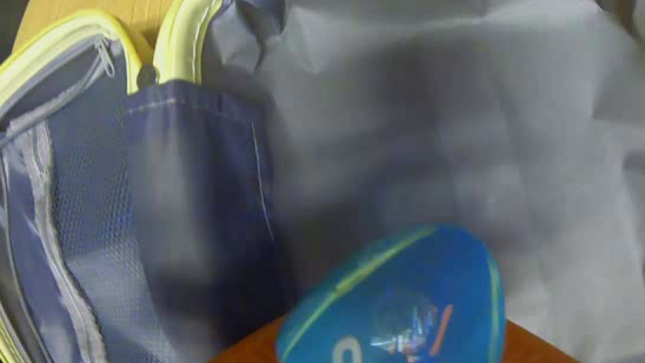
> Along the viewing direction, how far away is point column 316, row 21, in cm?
Approximately 17.4 centimetres.
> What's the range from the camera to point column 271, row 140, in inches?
It's roughly 7.4 inches from the lens.
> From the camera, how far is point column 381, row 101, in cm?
It's roughly 18.0 centimetres from the lens.
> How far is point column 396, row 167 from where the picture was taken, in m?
The camera is 0.178 metres from point column 396, row 167.
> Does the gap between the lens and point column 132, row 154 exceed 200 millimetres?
no
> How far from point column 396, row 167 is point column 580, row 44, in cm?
Around 12.7 centimetres, point to point.
